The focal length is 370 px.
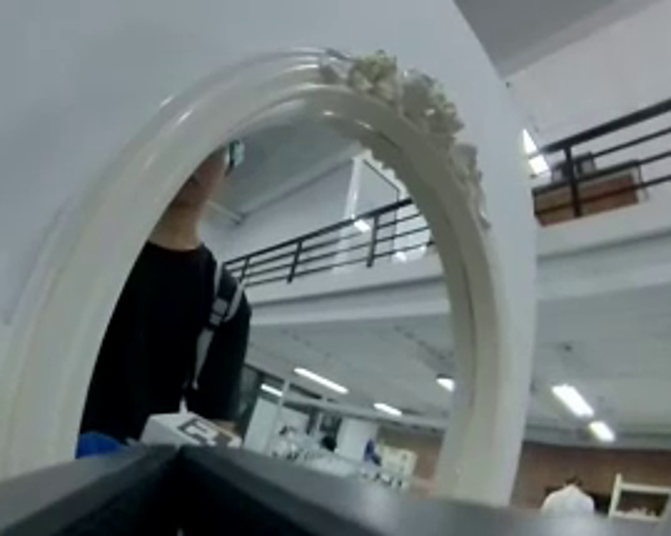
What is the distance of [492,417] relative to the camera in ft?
1.612

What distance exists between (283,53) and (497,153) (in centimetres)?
57.4

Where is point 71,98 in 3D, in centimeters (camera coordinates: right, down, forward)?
(-16.2, -11.6, 19.0)

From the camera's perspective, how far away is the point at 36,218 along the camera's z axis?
0.541 ft

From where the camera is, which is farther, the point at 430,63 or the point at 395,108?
the point at 430,63

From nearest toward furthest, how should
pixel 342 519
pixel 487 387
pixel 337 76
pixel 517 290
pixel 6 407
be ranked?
pixel 342 519, pixel 6 407, pixel 337 76, pixel 487 387, pixel 517 290

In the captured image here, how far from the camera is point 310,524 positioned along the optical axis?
68 mm

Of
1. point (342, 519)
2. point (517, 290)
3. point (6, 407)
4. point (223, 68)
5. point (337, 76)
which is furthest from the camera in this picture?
point (517, 290)

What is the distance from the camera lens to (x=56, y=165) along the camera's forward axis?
178mm

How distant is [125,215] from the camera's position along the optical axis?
0.620 ft

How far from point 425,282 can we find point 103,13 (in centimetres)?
328.9

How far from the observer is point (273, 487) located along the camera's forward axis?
0.265 feet

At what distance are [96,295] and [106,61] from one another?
0.570ft

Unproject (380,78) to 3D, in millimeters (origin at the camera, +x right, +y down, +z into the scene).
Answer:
(55, -189, 382)

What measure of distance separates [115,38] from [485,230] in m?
0.461

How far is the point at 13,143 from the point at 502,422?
23.59 inches

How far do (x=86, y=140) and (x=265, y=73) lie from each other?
155 millimetres

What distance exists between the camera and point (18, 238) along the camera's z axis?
0.156 m

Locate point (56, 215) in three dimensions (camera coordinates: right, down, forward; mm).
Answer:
(-155, -31, 173)

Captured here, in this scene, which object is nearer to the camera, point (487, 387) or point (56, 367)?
point (56, 367)

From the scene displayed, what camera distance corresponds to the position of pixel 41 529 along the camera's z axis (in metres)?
0.046

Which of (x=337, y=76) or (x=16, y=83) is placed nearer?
(x=16, y=83)

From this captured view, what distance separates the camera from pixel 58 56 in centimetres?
18.7
